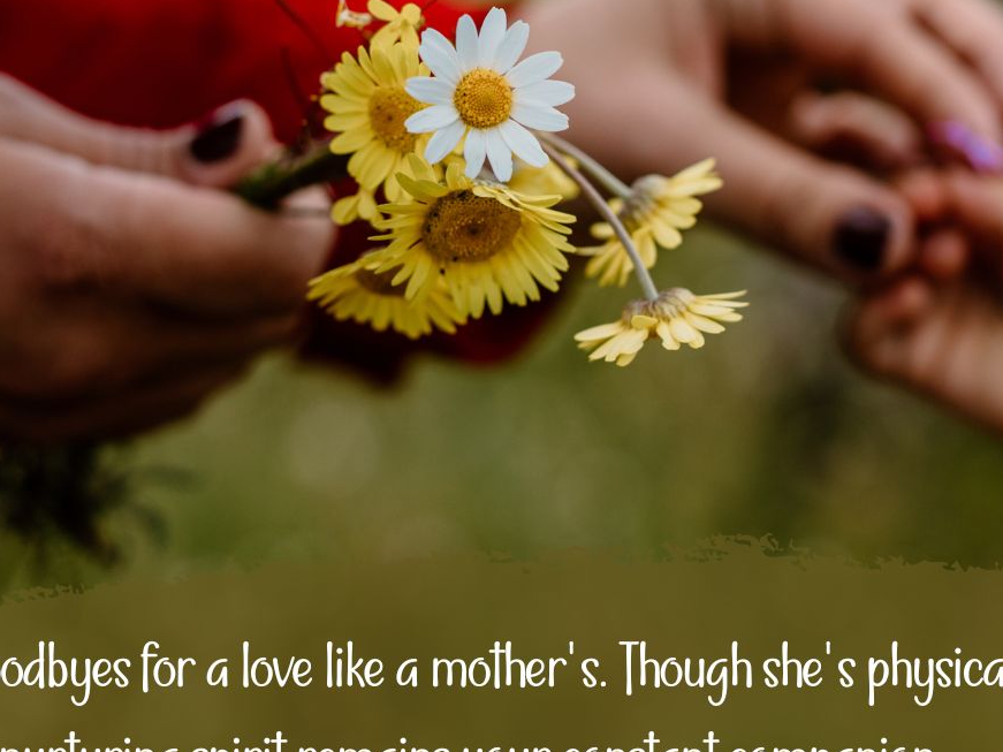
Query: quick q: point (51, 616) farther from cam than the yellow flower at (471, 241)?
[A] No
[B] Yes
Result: [B]
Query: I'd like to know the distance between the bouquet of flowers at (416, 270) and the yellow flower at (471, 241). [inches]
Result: 0.5 in
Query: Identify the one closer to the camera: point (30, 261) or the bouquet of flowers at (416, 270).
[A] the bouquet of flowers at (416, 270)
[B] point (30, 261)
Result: [A]
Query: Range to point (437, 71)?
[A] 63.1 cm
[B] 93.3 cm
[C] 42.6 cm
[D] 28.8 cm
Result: [C]
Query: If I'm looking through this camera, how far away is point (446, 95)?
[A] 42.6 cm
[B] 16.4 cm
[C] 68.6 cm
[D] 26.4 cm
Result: [A]
